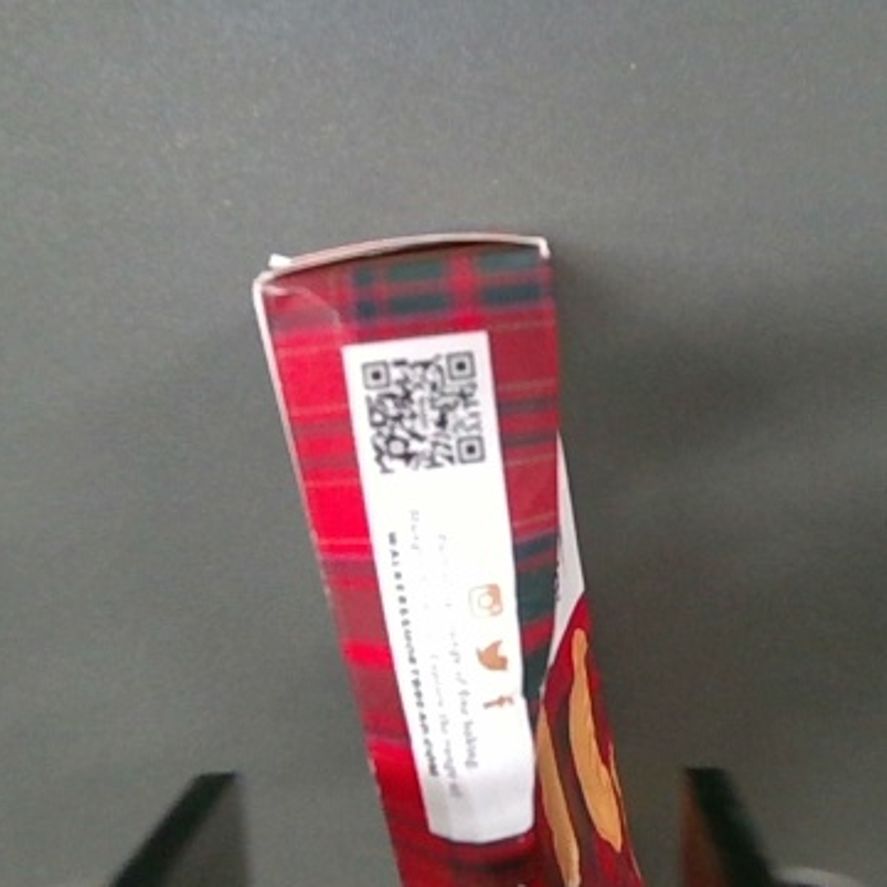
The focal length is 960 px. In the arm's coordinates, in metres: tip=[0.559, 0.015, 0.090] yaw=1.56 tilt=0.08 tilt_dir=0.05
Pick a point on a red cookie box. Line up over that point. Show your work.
Red cookie box: at (459, 649)
Spot straight below the gripper: (453, 791)
Offset right in the image ~ 0.004 m
Offset up in the image ~ 0.036 m
Image right, in the arm's axes = (cos(yaw), sin(yaw)) = (cos(1.56), sin(1.56)) = (0.011, 1.000)
Image up, in the arm's axes = (-sin(yaw), cos(yaw)) = (-1.000, 0.011)
Move = offset right * image right + offset up * image up = 0.004 * (0.011, 1.000) + 0.036 * (-1.000, 0.011) = (-0.036, 0.004) m
Target = tip + move = (0.559, 0.015) + (-0.036, 0.004) = (0.523, 0.019) m
Distance to move = sqrt((-0.036)**2 + 0.004**2) = 0.036 m
Lined up already (within 0.02 m)? 0.036 >= 0.02, so no
